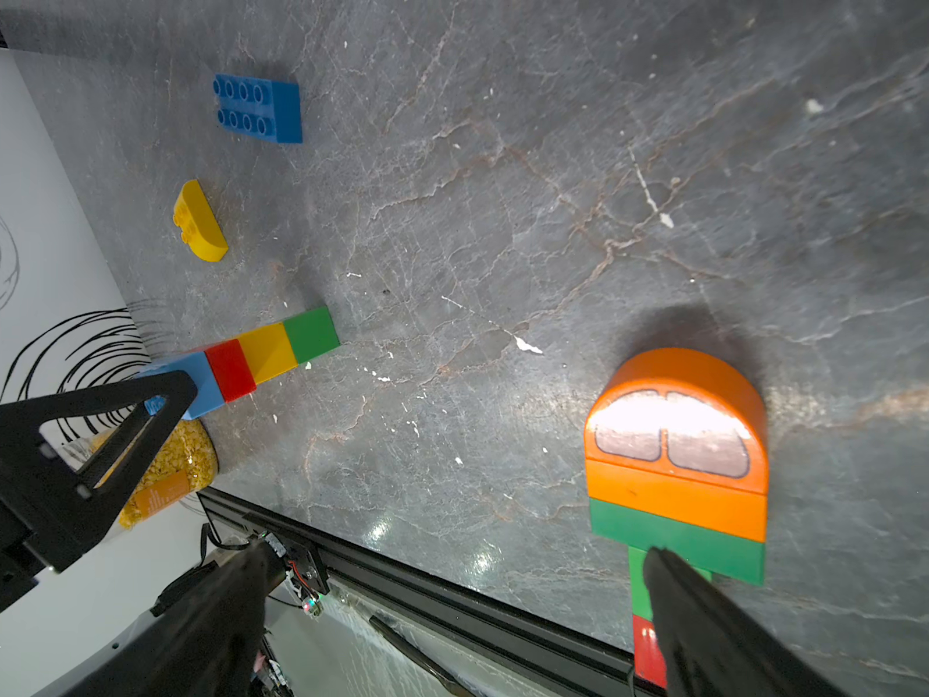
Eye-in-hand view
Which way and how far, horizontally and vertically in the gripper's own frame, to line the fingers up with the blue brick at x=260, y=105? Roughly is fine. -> 12 centimeters to the left, 11 centimeters up.
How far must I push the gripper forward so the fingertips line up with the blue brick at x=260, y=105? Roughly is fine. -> 22 centimeters.
